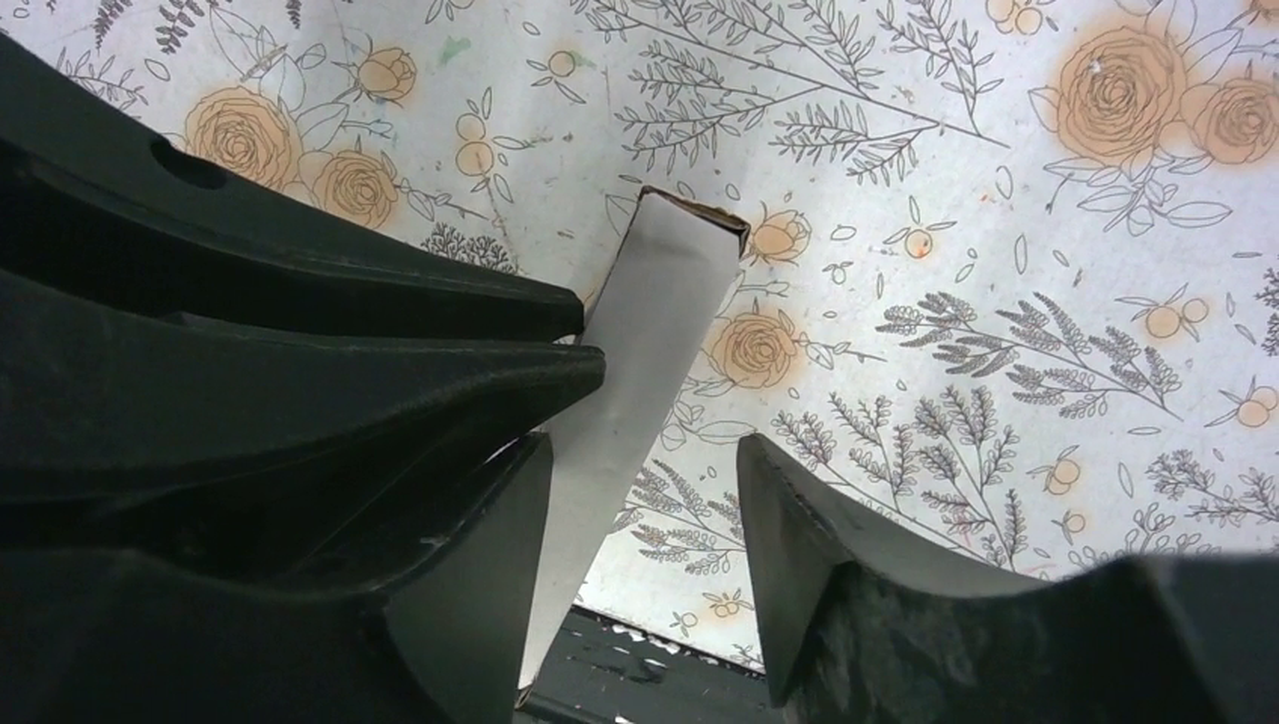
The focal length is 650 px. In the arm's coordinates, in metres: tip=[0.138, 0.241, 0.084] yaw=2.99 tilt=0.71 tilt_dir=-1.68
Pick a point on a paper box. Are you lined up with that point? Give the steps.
Paper box: at (664, 287)
Where the gripper would land if it went straight down: (642, 447)
Gap right in the picture: about 0.006 m
Gap up in the picture: about 0.036 m
Picture right, in the arm's axes = (cos(yaw), sin(yaw)) = (cos(2.99), sin(2.99)) = (-0.989, 0.151)
Picture up, in the arm's axes = (-sin(yaw), cos(yaw)) = (-0.151, -0.989)
Move = gap right * picture right + gap up * picture up = 0.006 * (-0.989, 0.151) + 0.036 * (-0.151, -0.989) = (-0.011, -0.035) m
New position = tip + move = (0.138, 0.241) + (-0.011, -0.035) = (0.127, 0.206) m
Distance to move = sqrt((-0.011)^2 + (-0.035)^2) = 0.037 m
Lined up (within 0.02 m)? 0.037 >= 0.02, so no
